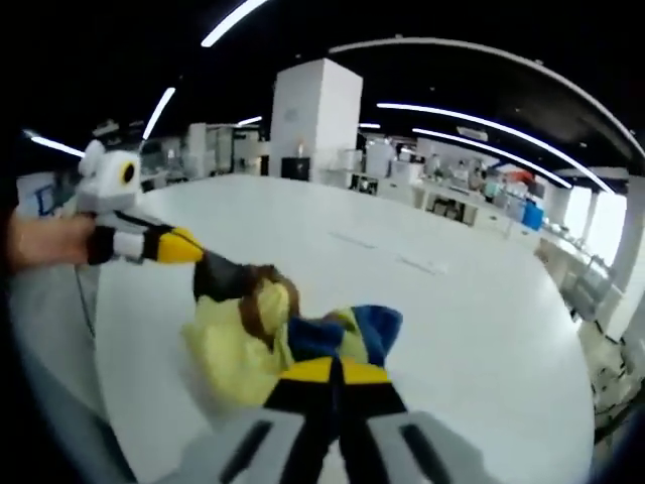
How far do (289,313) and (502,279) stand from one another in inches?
20.88

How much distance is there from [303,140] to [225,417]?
3.163 m

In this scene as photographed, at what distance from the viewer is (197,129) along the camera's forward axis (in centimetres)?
394.4

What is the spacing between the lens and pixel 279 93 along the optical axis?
261.2cm

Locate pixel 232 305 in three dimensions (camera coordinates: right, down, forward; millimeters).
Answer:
(-88, 41, 170)

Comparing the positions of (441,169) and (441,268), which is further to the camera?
(441,169)

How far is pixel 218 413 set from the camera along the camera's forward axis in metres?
0.137

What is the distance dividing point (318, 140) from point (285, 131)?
25.27 inches

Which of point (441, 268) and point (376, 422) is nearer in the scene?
point (376, 422)

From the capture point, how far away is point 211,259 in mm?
181

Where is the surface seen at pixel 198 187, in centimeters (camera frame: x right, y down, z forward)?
(-88.4, -47.6, 114.1)

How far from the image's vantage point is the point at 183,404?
133 millimetres

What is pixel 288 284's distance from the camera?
19.9 cm

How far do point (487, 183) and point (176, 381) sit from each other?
5837 mm

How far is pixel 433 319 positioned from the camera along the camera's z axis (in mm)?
289

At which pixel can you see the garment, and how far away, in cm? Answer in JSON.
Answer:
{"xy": [257, 338], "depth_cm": 16.1}

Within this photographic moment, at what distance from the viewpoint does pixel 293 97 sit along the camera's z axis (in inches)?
99.19

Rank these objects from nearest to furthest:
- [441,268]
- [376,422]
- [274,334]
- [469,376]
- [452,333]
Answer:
[376,422], [274,334], [469,376], [452,333], [441,268]
